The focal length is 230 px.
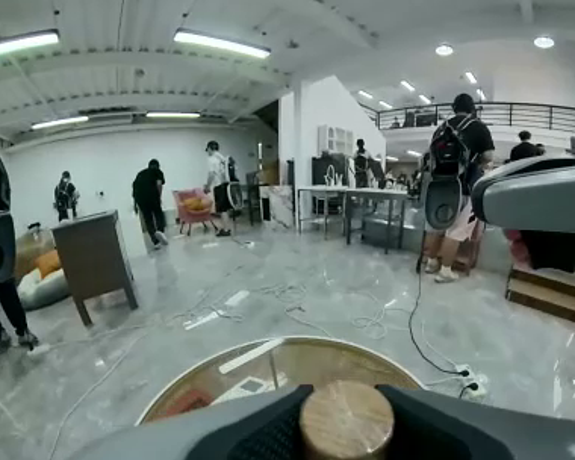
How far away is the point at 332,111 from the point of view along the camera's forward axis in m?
5.05

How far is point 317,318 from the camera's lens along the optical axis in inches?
54.64

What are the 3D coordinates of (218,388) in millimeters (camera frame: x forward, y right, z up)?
(481, -188, -376)

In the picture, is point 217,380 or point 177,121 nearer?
point 217,380

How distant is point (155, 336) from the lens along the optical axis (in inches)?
51.87

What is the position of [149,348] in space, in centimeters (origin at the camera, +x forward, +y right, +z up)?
(119.8, -86.5, -66.2)

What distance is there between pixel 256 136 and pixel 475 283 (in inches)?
270.53

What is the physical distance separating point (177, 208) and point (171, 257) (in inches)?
69.88

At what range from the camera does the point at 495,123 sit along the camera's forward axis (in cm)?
535.5

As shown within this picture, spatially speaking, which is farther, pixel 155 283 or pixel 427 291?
pixel 155 283

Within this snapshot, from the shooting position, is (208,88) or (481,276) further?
(208,88)

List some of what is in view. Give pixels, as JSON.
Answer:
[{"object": "container", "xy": [347, 428]}]

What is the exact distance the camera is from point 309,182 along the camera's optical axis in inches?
175.97

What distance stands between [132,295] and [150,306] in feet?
0.55

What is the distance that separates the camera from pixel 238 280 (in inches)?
83.04

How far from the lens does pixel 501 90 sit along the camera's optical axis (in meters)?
4.89

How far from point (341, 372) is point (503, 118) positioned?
879.7 cm

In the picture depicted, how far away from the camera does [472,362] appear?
78.2 centimetres
